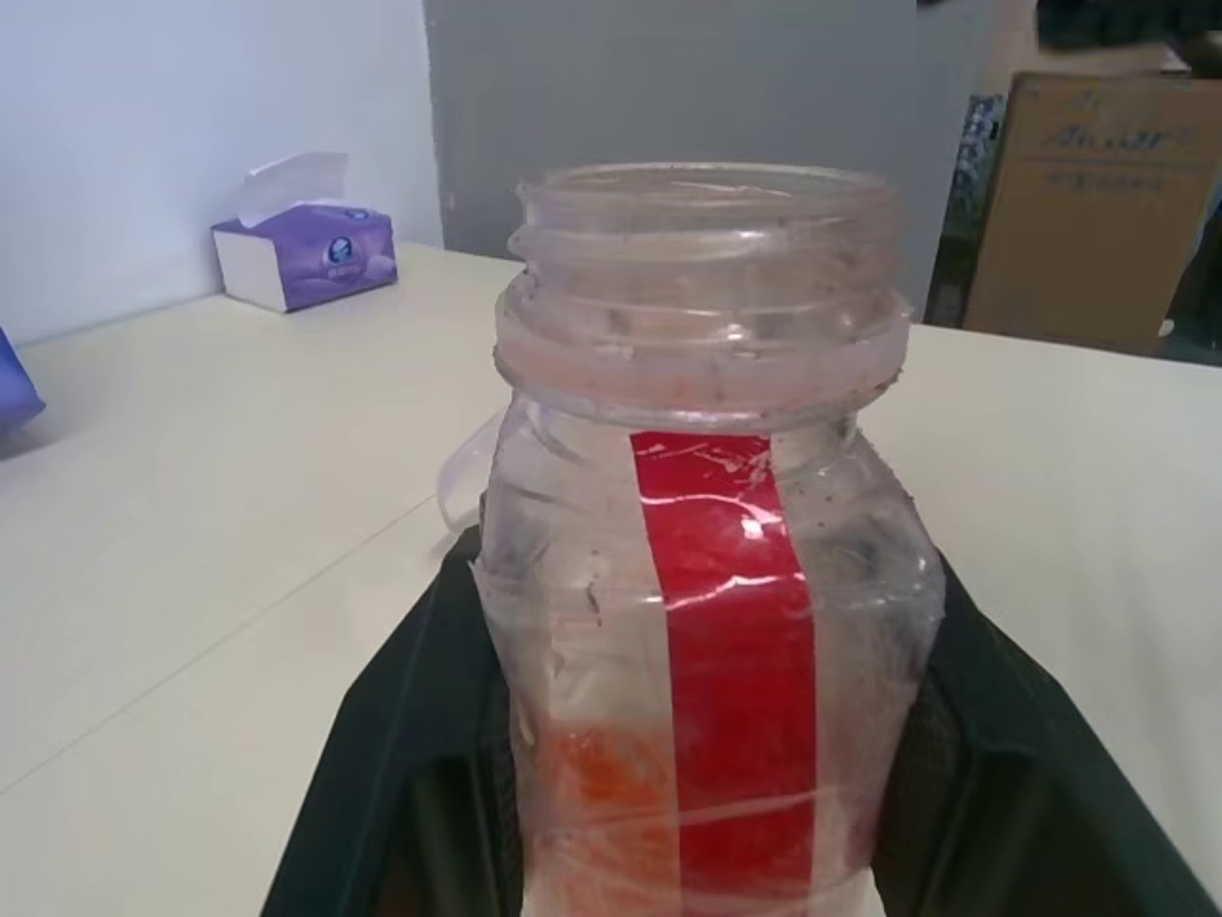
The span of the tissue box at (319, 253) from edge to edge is 0.078 metres.
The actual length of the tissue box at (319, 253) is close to 0.142 metres.
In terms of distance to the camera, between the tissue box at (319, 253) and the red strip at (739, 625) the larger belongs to the tissue box.
